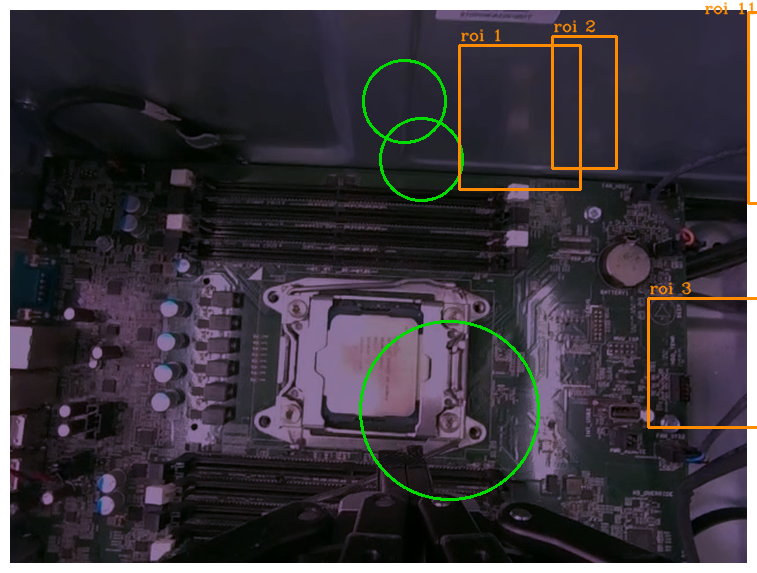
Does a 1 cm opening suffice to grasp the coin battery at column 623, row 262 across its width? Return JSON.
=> {"answer": false}
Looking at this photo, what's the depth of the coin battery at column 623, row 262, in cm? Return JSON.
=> {"answer_cm": 20.5}
